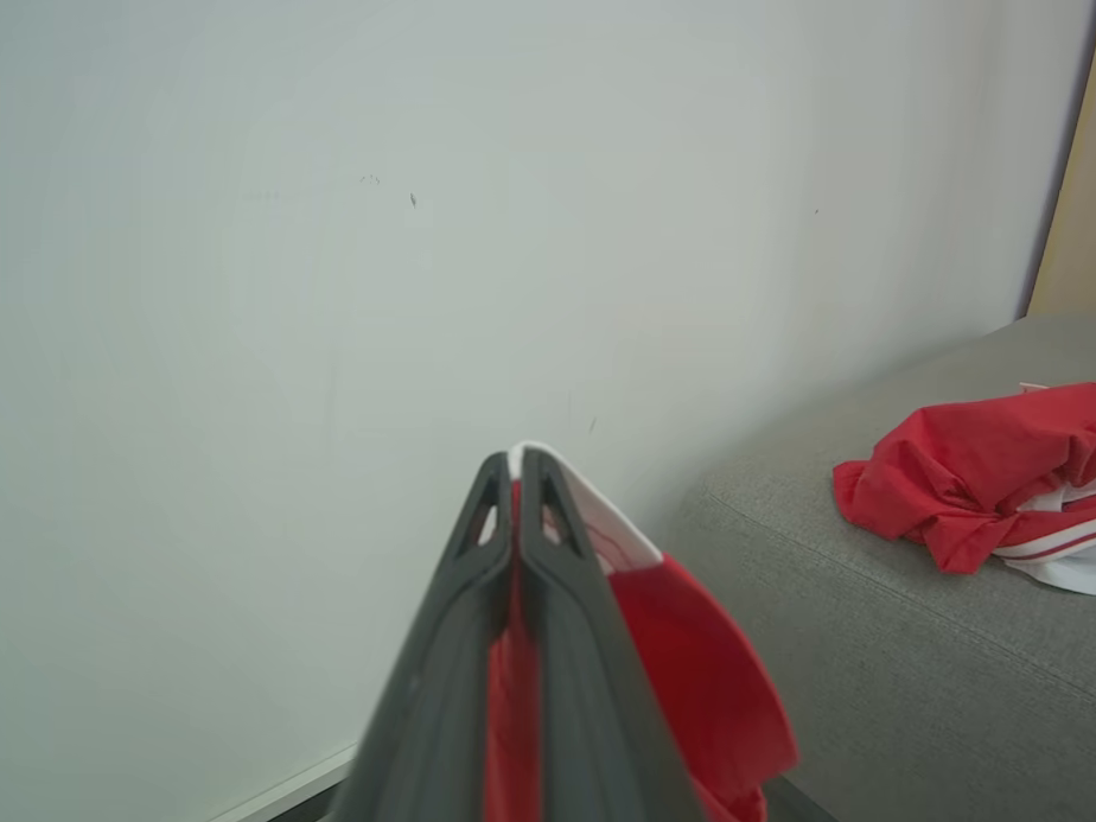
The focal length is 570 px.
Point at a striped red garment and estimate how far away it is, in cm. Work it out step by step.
Location: (983, 475)
Endpoints: (971, 400), (998, 550)
Apparent size = √((998 - 971)² + (550 - 400)²) = 152 px
Actual size ≈ 10.9 cm
Depth = focal length × actual size / apparent size = 570 × 10.9 / 152 = 40.9 cm
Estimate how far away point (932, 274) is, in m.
0.983
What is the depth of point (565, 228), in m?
0.534
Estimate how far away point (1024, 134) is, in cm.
101.2
